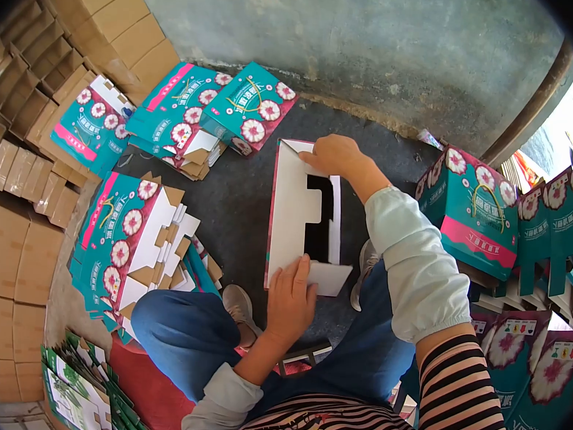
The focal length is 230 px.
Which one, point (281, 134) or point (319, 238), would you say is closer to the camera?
point (319, 238)

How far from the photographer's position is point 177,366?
0.906ft

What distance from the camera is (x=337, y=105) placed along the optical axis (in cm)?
94.5

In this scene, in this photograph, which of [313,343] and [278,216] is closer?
[278,216]

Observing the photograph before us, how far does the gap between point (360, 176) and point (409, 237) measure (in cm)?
11.0

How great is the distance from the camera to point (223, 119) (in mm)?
727

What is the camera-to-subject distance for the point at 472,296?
59.4cm

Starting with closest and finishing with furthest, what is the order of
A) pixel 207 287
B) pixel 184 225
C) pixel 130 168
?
pixel 184 225
pixel 207 287
pixel 130 168

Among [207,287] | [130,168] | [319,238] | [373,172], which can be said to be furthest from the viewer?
[130,168]

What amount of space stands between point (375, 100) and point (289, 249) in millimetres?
801

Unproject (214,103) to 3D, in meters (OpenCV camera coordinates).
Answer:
(-0.256, -0.406, 0.712)

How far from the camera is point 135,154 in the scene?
978mm

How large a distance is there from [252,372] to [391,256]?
0.866ft

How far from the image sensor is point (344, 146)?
1.086 feet

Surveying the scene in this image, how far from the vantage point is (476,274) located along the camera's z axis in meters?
0.491

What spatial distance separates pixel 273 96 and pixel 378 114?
1.550 feet

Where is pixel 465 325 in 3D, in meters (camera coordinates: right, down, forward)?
(0.187, 0.110, 0.156)

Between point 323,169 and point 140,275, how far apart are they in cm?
60.2

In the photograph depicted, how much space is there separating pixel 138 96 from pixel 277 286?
1226 mm

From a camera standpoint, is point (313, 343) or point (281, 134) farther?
point (281, 134)

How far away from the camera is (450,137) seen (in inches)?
30.54

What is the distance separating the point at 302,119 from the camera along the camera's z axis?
3.161ft

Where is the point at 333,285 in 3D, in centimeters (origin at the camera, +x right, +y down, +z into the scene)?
(8.3, 12.3, 37.4)
